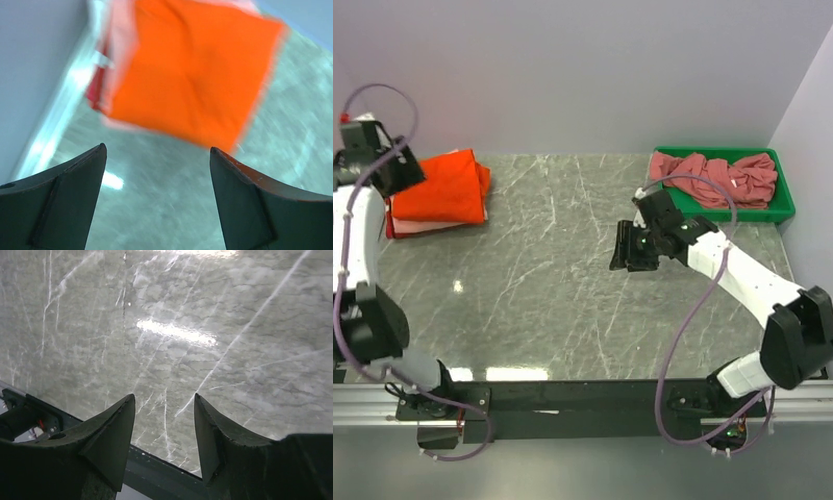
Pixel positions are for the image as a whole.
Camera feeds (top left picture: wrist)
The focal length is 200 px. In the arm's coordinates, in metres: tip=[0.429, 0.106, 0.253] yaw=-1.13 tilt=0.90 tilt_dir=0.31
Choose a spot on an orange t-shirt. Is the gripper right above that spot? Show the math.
Orange t-shirt: pixel (192, 73)
Spot straight below the gripper: (141, 136)
Error right in the picture ≈ 0.068 m
Error up in the picture ≈ 0.097 m
Picture right, in the arm's axes = (cos(yaw), sin(yaw)) = (cos(-1.13), sin(-1.13)) = (0.427, -0.904)
Picture up, in the arm's axes = (-sin(yaw), cos(yaw)) = (0.904, 0.427)
Move = error right × picture right + error up × picture up = 0.068 × (0.427, -0.904) + 0.097 × (0.904, 0.427) = (0.117, -0.020) m
Target = tip + move = (0.429, 0.106) + (0.117, -0.020) = (0.546, 0.086) m
Length of the move = √(0.117² + (-0.020)²) = 0.119 m
Lined up (within 0.02 m)? 0.119 ≥ 0.02, so no
